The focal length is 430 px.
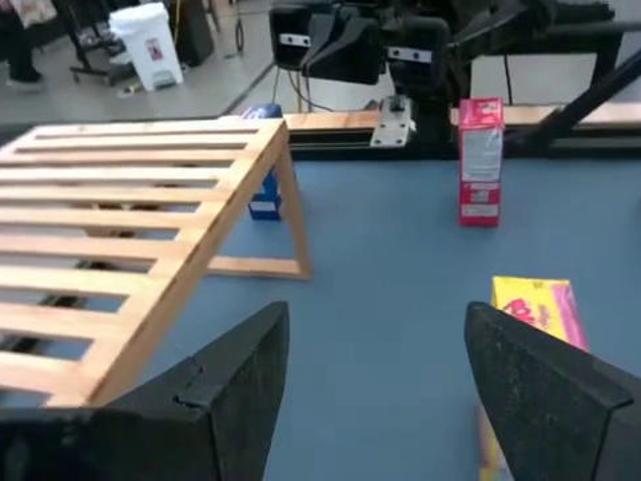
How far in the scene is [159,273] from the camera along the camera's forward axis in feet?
0.732

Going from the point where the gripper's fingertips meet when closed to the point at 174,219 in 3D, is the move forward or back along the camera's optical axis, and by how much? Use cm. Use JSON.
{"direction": "forward", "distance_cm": 15.3}

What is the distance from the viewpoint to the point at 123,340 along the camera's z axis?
191 millimetres

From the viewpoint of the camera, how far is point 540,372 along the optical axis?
7.1 cm

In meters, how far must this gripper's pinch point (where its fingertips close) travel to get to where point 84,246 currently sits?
0.205

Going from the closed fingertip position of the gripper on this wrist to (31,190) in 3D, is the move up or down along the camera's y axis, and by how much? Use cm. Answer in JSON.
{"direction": "up", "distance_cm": 5.6}

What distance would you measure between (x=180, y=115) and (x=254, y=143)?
309.8 cm

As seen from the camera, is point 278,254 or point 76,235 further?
point 278,254

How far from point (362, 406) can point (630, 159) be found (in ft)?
1.571

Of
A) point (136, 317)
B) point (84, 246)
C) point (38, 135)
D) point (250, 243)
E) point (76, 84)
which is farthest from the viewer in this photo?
point (76, 84)

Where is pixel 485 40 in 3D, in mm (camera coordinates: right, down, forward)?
(230, -278, 591)

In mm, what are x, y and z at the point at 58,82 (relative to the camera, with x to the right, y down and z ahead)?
(-2472, -1494, 4166)

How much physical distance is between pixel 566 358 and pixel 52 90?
4.848 metres

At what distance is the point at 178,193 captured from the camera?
28.5cm

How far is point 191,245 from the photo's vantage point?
240 mm

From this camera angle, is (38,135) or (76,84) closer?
(38,135)

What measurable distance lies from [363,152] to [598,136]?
0.316 metres

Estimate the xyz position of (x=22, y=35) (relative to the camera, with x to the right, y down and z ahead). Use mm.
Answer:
(-3025, -2081, 4498)

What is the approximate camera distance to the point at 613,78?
493 mm

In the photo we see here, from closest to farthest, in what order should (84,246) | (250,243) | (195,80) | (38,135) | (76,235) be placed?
(84,246) → (76,235) → (38,135) → (250,243) → (195,80)

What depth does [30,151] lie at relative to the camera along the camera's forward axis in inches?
15.20

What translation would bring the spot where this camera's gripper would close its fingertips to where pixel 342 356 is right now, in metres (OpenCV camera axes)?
(0.004, 0.079, 0.262)

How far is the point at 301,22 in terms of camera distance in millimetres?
434

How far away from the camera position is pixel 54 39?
4856mm

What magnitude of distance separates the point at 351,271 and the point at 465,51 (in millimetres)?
344

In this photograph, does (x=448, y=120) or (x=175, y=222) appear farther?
(x=448, y=120)

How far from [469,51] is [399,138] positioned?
14.6cm
